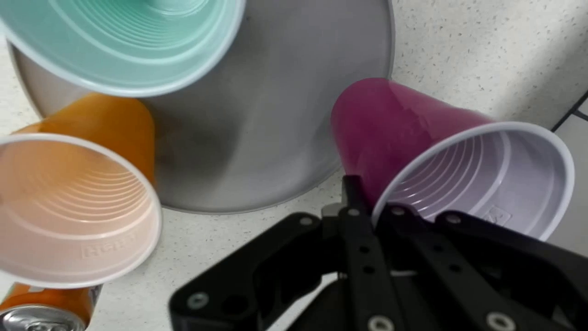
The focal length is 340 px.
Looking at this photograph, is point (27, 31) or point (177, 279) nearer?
point (27, 31)

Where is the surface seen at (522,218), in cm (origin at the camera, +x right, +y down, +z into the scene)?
(10.7, 2.7, 16.0)

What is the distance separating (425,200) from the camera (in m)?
0.20

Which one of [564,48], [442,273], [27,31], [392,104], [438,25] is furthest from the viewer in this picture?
[564,48]

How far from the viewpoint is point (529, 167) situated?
0.504 ft

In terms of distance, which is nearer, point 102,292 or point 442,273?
point 442,273

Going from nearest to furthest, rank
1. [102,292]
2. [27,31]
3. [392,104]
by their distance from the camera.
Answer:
[27,31] < [392,104] < [102,292]

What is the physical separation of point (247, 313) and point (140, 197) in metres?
0.17

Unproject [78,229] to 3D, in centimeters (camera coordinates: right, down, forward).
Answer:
(-13.6, 4.2, 20.9)

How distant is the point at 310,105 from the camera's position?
11.18 inches

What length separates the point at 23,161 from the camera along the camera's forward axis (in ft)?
0.61

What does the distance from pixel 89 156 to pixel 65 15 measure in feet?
0.44

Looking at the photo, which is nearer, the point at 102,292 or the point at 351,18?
the point at 351,18

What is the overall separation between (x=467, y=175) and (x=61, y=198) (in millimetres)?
247

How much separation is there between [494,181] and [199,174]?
0.23 metres

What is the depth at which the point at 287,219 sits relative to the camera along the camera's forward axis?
0.392 ft

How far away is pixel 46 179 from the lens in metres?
0.21

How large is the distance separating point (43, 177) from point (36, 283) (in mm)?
65

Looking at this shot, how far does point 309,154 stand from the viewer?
0.31 m

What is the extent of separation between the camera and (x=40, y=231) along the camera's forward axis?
0.636 feet

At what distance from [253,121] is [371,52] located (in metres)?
0.11

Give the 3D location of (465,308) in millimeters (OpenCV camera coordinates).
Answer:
(37, 32, 74)

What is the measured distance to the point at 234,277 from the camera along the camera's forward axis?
9.1 centimetres
